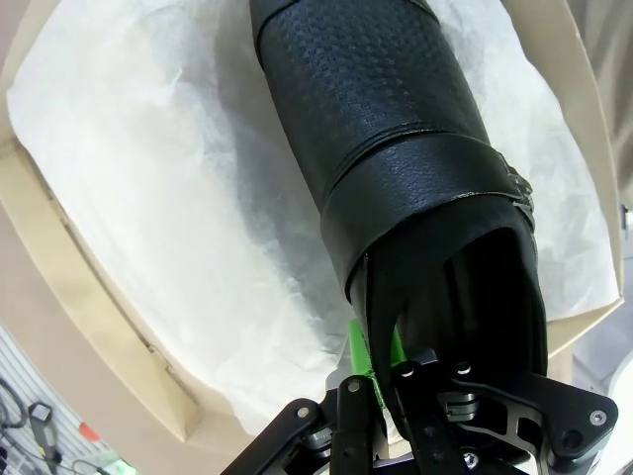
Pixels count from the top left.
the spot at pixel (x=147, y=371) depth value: 12 in
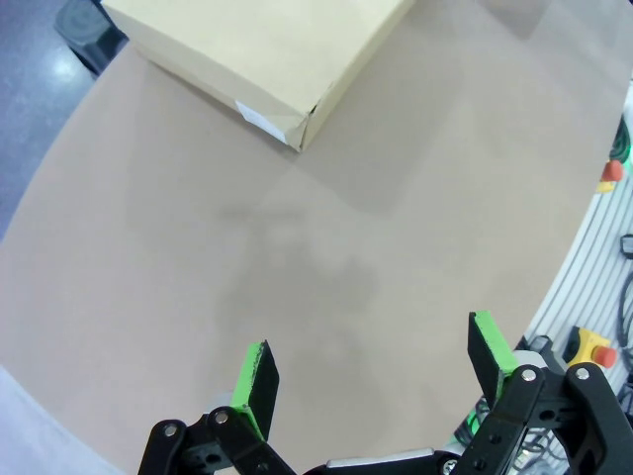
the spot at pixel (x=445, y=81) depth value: 15 in
